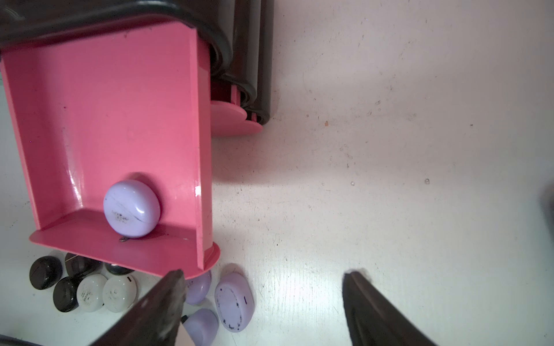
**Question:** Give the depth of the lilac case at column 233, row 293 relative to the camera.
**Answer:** 24 cm.

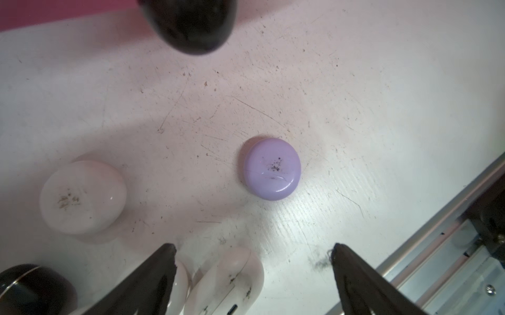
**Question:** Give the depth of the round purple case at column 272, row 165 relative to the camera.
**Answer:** 14 cm.

